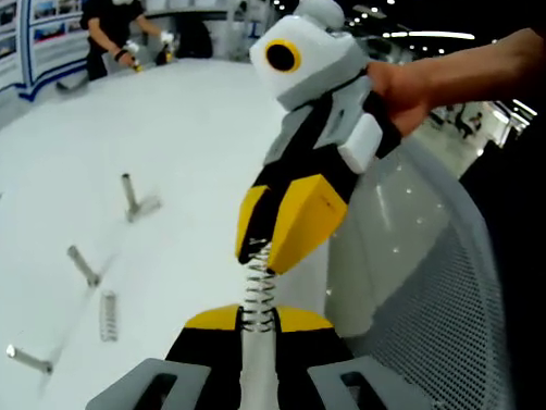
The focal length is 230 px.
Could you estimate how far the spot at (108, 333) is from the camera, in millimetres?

152

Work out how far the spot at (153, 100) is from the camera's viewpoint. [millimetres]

604

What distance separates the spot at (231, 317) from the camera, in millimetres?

91

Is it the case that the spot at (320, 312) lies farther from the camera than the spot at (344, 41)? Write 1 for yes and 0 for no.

1

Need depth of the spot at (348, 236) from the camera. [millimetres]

317

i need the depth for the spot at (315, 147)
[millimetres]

125

